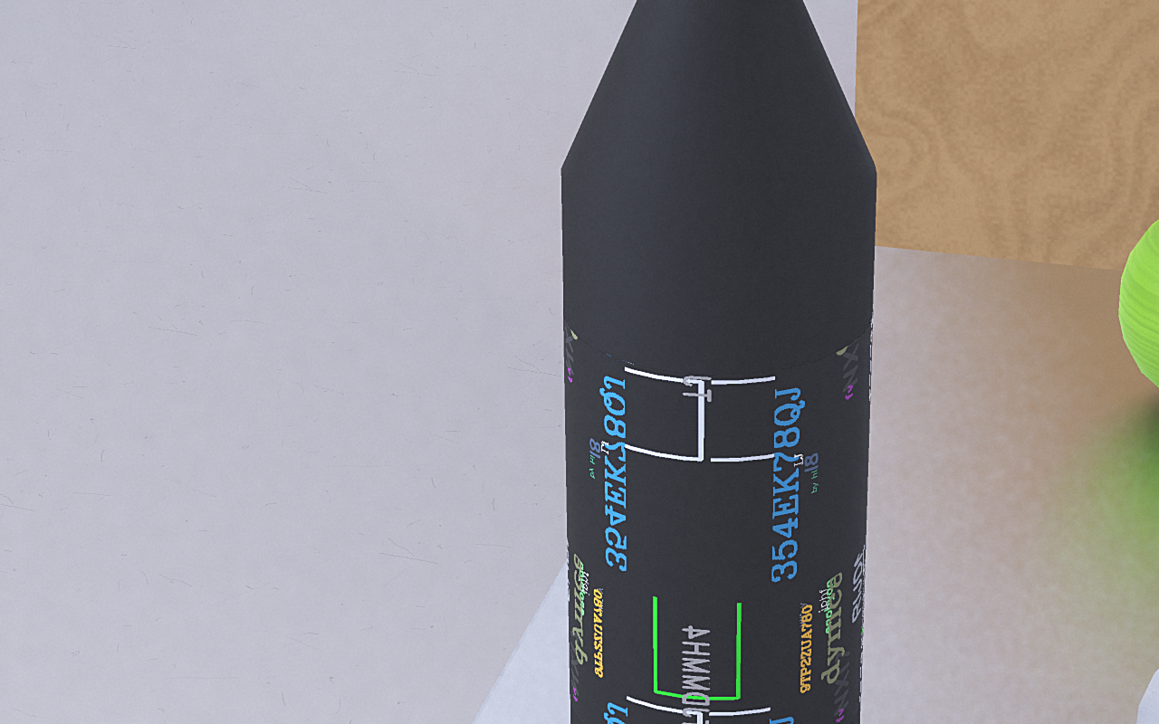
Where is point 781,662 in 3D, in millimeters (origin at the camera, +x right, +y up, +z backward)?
(50, -74, -757)

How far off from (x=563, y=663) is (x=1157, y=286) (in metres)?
0.249

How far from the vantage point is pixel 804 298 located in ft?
2.349

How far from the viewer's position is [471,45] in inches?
149.23

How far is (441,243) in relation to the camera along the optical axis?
324.1 centimetres

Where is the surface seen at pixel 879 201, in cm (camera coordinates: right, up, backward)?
(14.0, 7.5, -142.7)

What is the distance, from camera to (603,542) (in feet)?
2.473

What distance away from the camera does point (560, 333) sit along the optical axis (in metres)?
3.037

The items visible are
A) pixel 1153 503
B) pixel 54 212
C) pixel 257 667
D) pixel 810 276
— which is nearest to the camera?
pixel 810 276

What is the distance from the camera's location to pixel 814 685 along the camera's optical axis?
766 millimetres

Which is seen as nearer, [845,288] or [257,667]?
[845,288]

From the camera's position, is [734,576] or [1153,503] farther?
[1153,503]

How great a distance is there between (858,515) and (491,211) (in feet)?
8.434

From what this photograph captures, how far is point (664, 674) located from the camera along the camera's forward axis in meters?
0.758

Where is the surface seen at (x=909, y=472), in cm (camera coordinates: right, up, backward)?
(10.7, -3.6, -99.3)

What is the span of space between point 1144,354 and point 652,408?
13.03 inches

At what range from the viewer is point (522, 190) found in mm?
3370

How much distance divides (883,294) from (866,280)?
38.7 centimetres

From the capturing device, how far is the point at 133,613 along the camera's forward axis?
255.7 cm

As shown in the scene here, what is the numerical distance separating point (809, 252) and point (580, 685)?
0.140 meters

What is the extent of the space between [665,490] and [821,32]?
3.127 metres

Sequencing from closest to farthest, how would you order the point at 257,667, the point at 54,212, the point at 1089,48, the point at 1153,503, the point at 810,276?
the point at 810,276 → the point at 1153,503 → the point at 1089,48 → the point at 257,667 → the point at 54,212
